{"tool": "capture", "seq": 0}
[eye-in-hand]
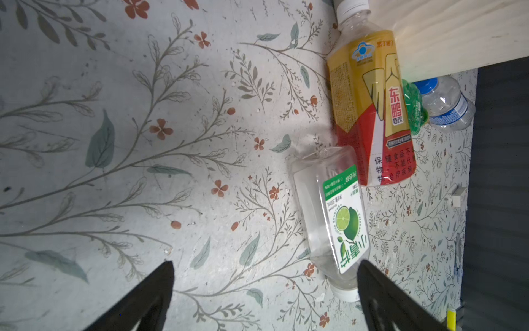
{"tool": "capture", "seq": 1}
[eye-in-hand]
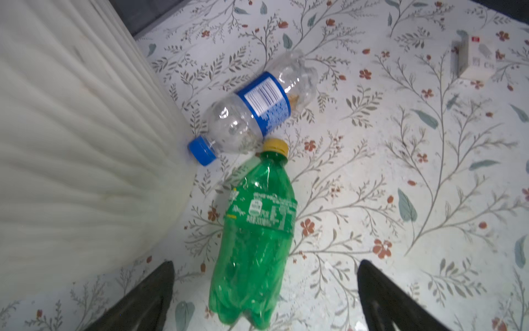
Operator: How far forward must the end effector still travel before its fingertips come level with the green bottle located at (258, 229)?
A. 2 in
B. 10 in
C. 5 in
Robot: A.
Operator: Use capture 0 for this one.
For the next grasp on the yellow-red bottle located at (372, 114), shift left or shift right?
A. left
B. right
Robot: B.
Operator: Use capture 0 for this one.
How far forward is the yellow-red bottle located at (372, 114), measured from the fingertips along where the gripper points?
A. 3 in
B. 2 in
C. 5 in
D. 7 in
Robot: C.
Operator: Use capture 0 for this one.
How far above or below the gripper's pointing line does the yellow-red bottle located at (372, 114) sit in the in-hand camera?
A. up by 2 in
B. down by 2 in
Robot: A.
